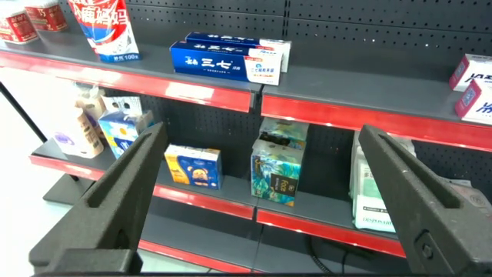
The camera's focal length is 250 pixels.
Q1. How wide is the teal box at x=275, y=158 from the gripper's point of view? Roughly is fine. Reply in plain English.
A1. The breadth of the teal box at x=275, y=158 is about 0.13 m.

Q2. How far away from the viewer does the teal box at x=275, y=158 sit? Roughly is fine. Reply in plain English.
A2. The distance from the camera to the teal box at x=275, y=158 is 0.65 m.

